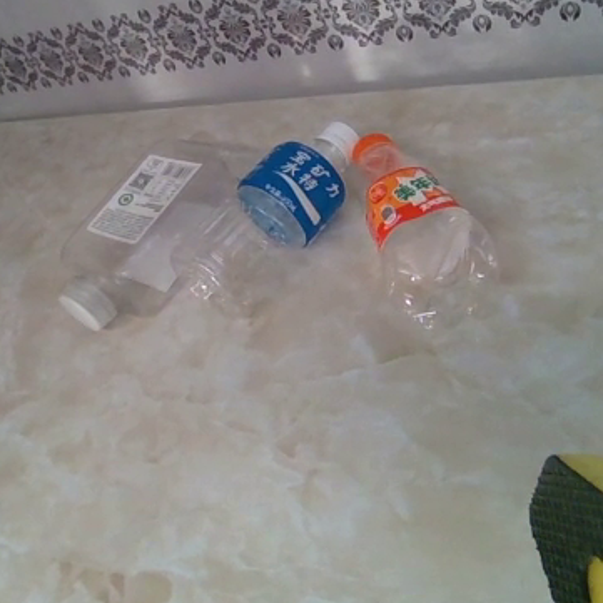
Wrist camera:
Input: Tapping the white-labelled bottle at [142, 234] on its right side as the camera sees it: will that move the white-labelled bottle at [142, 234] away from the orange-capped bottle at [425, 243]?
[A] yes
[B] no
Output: A
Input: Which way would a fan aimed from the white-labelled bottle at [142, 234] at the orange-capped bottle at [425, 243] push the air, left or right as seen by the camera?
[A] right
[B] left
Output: A
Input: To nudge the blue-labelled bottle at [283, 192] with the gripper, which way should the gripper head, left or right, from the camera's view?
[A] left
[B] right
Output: B
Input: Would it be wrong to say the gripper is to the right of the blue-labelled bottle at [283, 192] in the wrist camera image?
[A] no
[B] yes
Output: B
